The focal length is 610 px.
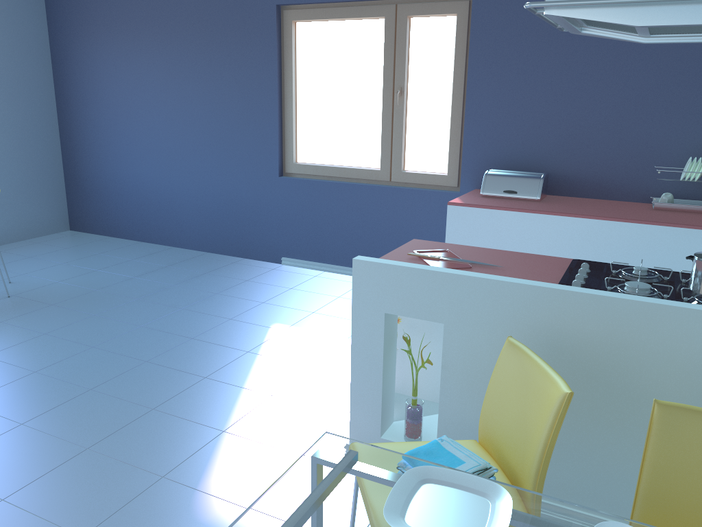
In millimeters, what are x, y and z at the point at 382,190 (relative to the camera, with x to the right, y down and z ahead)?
(227, -532, 4427)

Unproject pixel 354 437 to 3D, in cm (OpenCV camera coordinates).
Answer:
(1, 66, 231)

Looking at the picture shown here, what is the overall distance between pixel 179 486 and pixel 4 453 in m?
0.75

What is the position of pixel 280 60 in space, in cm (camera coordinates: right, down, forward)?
(-53, -154, 461)

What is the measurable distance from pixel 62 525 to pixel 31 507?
0.17m

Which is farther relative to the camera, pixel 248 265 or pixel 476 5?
pixel 248 265

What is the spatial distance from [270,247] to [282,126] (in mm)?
976

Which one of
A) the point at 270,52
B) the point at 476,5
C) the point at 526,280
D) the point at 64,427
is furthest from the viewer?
the point at 270,52

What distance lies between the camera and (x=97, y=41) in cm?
532

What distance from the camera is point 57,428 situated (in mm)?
2522

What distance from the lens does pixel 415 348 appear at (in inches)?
98.7

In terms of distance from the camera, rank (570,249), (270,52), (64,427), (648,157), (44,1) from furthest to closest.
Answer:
(44,1)
(270,52)
(648,157)
(570,249)
(64,427)

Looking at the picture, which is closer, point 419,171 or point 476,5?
point 476,5

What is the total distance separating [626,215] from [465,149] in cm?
118

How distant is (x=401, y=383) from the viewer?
8.45 feet

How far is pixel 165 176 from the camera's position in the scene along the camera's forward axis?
533 centimetres

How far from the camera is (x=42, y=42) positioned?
5527mm

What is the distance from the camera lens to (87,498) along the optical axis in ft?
6.87

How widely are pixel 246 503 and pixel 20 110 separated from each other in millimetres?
4755

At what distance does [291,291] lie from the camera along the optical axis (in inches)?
170

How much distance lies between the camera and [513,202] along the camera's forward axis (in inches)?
142

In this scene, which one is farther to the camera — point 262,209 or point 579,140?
point 262,209

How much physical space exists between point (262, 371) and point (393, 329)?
107 centimetres
